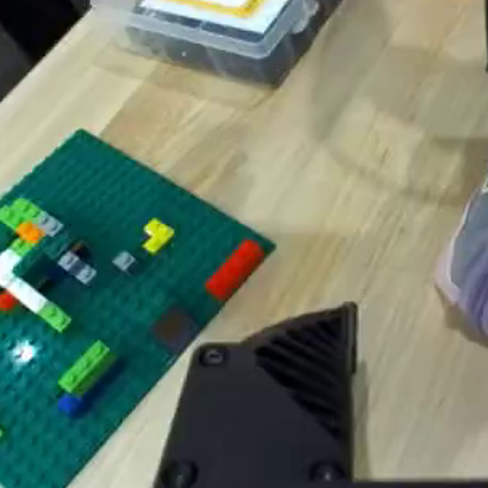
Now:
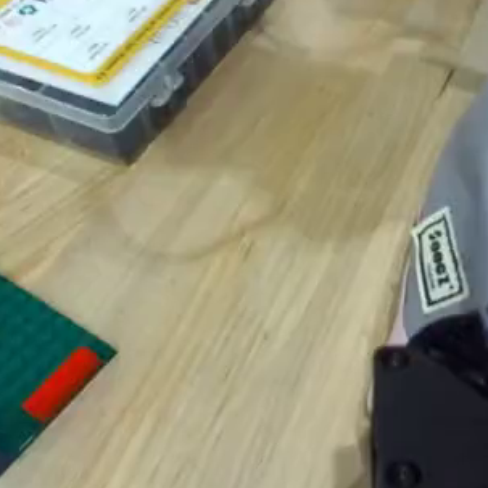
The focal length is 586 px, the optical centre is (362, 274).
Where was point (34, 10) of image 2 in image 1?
out of view
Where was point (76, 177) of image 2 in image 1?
[232, 104]
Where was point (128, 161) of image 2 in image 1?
[274, 86]
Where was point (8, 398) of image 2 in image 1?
[193, 282]
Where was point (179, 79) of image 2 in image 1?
[315, 6]
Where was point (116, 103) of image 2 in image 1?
[263, 31]
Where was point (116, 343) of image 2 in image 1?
[275, 239]
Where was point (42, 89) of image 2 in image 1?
[201, 25]
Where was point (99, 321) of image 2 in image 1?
[259, 221]
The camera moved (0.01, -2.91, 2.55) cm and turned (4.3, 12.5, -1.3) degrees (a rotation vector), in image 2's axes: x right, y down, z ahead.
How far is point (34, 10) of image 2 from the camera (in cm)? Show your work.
In image 1: out of view, so can't triangulate
Estimated depth ≈ 33.3 cm
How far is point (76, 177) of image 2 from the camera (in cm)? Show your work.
In image 1: (232, 104)
Lens distortion: small
Without the rotation = (232, 104) rotated by (-4.3, -12.5, 1.3) degrees = (97, 135)
Shift in y = 135 - 177 = -42 px
Pixels from centre = 135 - 274 = -139 px
Depth = (focal length · move down - pixels from centre · move ahead) / shift = (586 · (-2.91) - (-139) · 2.55) / (-42) = (-1705.26 - (-354.45)) / (-42) = -1350.81 / (-42) = 32.2 cm
